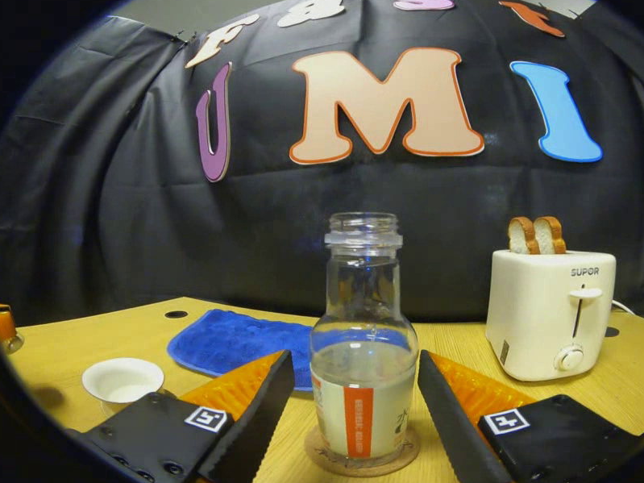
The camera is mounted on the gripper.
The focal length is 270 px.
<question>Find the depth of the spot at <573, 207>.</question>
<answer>12.0 in</answer>
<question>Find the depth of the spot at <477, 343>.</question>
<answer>13.2 in</answer>
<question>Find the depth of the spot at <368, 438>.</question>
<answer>4.3 in</answer>
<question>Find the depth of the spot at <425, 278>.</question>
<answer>17.7 in</answer>
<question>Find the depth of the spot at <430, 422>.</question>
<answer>6.8 in</answer>
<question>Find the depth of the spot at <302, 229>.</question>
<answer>20.8 in</answer>
